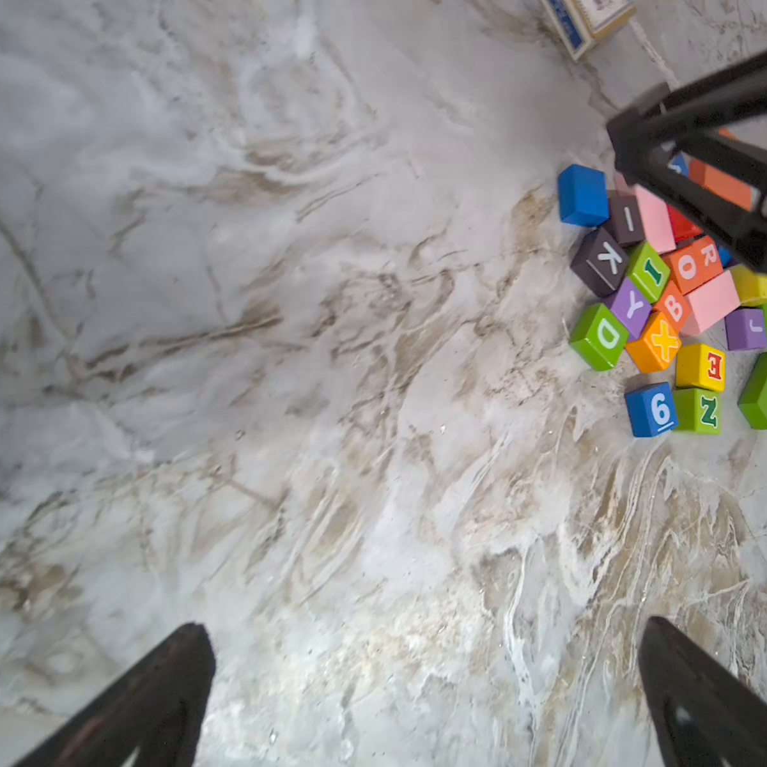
Pick right or left: which side of the blue block at pixel <583, 182> is the gripper on in the image?
(a) right (b) left
b
Keeping the gripper still, would the orange oblong block at pixel <652, 349> need to go left to be in line with it?
(a) No (b) Yes
b
The blue block at pixel <583, 182> remains still. In the picture, must the orange oblong block at pixel <652, 349> travel down or up to get to it?
(a) down (b) up
b
